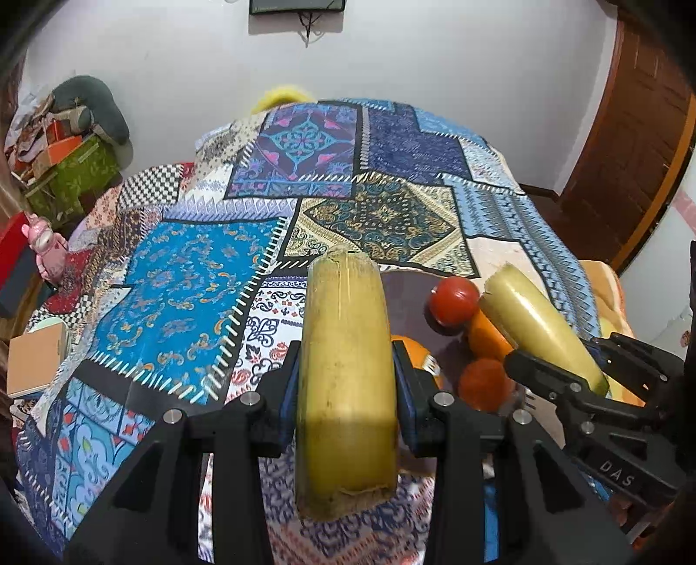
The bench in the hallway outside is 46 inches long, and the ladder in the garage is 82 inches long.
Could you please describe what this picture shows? A black gripper holds a long yellowish object above a bed with a colourful patchwork cover, where a dark plate holds round red and orange items and another gripper reaches in from the right.
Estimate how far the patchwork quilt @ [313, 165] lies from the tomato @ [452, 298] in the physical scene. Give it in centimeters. 30.7 centimeters
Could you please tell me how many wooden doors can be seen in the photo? There is one wooden door.
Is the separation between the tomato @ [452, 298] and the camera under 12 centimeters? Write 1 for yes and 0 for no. 0
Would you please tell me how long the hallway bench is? 46 inches
